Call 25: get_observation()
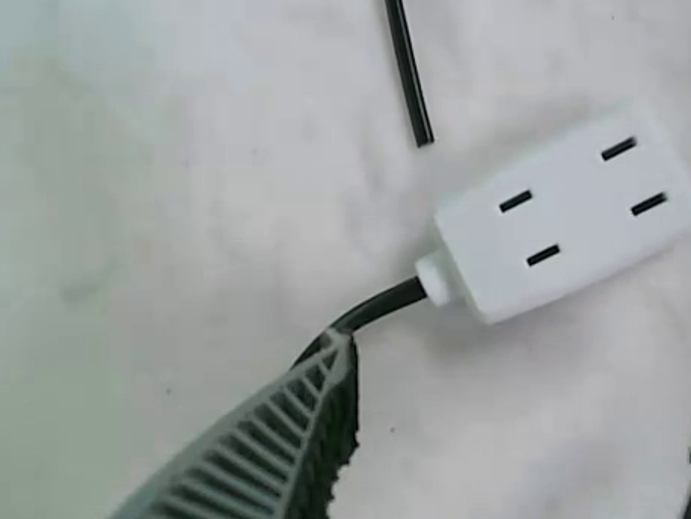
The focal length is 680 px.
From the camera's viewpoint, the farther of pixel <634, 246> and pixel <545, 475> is pixel <545, 475>.
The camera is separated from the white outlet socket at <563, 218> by 5 inches.
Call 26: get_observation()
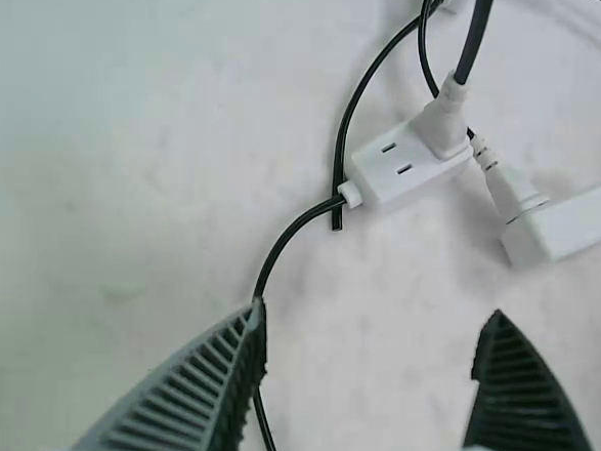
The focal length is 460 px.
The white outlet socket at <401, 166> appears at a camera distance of 7 inches.
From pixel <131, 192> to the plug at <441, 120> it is 5 inches.
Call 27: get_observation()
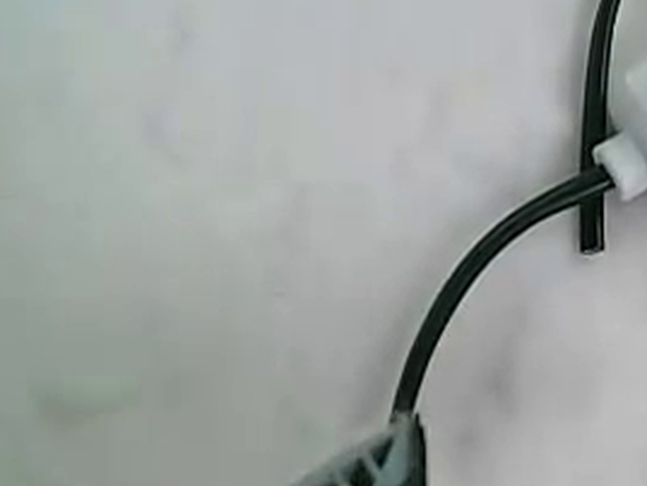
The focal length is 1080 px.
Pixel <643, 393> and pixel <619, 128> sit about 2 inches from each other.
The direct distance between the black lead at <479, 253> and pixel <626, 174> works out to 1 inch.
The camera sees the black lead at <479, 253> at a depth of 7 inches.
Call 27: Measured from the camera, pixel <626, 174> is 7 inches away.
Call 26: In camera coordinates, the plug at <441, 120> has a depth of 7 inches.
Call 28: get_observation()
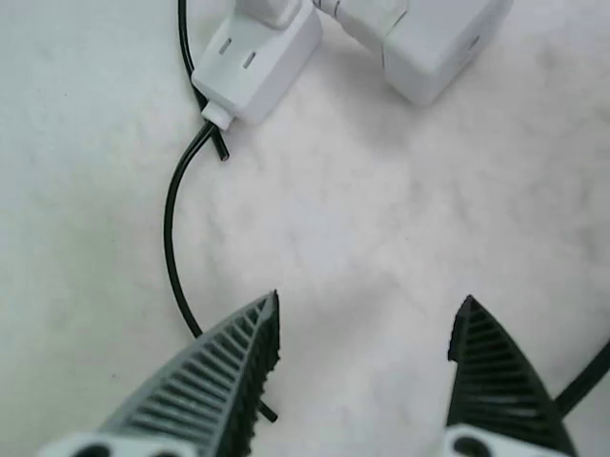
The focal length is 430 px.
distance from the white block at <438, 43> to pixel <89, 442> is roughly 5 inches
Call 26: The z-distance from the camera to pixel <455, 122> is 7 inches.
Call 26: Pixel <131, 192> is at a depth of 8 inches.
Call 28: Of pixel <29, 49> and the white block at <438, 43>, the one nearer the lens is the white block at <438, 43>.
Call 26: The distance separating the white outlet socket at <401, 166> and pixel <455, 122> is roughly 1 inch.
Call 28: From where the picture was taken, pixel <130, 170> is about 7 inches away.
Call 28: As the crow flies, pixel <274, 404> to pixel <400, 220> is 3 inches.
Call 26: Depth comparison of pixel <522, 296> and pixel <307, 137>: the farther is pixel <307, 137>.
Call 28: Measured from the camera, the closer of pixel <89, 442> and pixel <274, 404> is pixel <89, 442>.
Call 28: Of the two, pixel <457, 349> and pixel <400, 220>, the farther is pixel <400, 220>.
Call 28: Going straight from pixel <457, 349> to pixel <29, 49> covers 9 inches.
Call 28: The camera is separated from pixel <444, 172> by 6 inches.
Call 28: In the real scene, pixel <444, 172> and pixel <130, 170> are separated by 5 inches, point to point.
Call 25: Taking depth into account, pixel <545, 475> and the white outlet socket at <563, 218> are 2 inches apart.
